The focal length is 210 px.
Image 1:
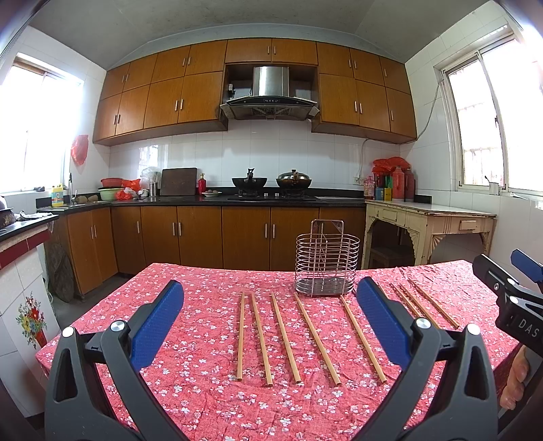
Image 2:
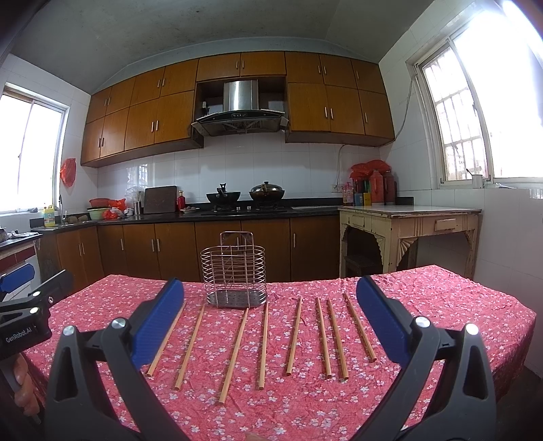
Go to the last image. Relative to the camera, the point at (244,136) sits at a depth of 209.4 centimetres.
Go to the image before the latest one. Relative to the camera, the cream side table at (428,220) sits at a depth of 80.7 centimetres.
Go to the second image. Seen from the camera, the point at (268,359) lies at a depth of 27.5 centimetres.
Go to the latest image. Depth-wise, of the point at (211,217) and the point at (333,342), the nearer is the point at (333,342).
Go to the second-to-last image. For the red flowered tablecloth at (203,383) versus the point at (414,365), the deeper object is the red flowered tablecloth at (203,383).
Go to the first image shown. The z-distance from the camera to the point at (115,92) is 154.7 centimetres.
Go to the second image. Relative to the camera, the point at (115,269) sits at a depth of 161.2 centimetres.
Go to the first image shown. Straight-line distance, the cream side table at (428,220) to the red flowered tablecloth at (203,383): 106.2 centimetres.
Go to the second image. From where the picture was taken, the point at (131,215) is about 196.8 centimetres away.
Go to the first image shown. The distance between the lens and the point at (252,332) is 32.5 centimetres.
